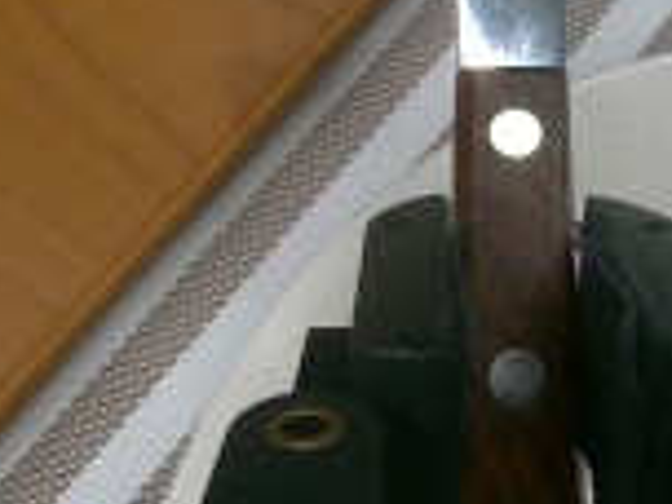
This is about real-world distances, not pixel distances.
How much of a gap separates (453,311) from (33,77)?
0.156 meters

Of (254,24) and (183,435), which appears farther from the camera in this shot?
(254,24)

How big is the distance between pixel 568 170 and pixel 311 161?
0.106 metres

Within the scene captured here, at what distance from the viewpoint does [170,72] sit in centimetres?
20.9

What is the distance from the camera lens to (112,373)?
7.47 inches

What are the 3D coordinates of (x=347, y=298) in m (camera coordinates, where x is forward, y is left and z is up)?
(0.152, -0.002, -0.007)

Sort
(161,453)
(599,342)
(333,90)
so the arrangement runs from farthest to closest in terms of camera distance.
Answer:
(333,90) → (161,453) → (599,342)

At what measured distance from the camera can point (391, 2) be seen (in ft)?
0.691

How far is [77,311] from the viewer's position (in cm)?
19.1

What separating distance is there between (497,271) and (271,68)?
12.1 centimetres

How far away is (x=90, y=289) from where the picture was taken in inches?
7.63

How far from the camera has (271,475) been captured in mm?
68

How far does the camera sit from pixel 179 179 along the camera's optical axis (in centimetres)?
20.0

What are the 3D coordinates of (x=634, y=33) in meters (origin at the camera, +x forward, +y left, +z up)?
(0.198, -0.063, 0.046)

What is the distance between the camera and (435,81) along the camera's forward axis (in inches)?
7.95

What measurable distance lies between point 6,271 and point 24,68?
46 mm

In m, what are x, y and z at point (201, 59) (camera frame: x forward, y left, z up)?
(0.209, 0.028, 0.041)

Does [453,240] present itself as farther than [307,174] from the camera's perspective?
No

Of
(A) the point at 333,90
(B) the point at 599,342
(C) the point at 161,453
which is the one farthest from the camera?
(A) the point at 333,90

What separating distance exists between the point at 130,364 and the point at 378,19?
89 mm

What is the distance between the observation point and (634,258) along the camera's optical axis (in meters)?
0.089

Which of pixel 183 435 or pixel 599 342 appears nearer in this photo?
pixel 599 342

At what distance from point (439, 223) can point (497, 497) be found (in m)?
0.028
